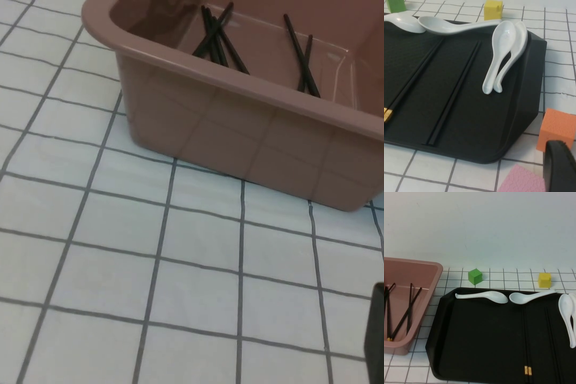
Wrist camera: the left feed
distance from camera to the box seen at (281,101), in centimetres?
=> 24.3 cm.
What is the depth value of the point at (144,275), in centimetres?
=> It's 25.7 cm away.
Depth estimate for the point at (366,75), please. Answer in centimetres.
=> That's 44.0 cm.
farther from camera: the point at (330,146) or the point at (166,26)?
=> The farther one is the point at (166,26).
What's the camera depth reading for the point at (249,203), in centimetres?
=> 31.2 cm, roughly.
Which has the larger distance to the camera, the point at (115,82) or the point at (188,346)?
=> The point at (115,82) lies farther out.
